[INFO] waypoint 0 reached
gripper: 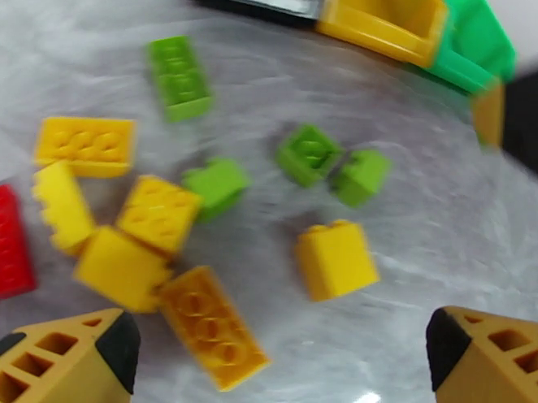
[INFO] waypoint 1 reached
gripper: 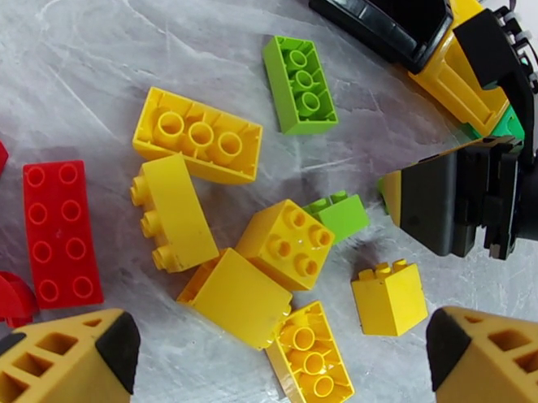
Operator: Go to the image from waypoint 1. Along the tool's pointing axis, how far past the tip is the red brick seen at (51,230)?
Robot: Approximately 1.3 inches
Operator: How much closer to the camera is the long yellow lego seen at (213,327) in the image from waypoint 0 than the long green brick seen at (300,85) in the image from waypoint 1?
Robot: 2.0 inches
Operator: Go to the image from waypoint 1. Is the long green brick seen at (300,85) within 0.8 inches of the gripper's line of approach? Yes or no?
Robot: No
